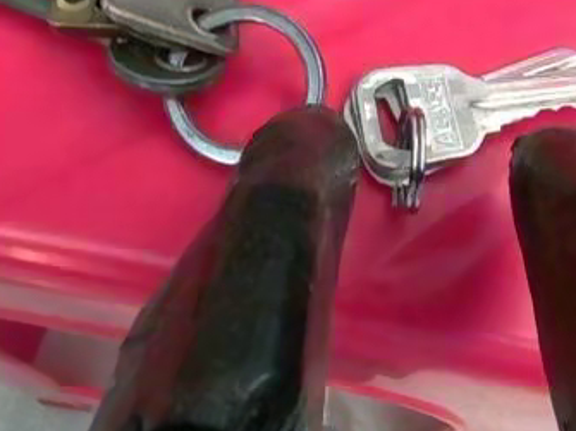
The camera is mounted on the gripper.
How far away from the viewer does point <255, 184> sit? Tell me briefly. Around 2.8 inches.
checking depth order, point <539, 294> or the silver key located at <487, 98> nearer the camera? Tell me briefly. Point <539, 294> is closer to the camera.
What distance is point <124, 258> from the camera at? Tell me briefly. Roughly 4.8 inches from the viewpoint.
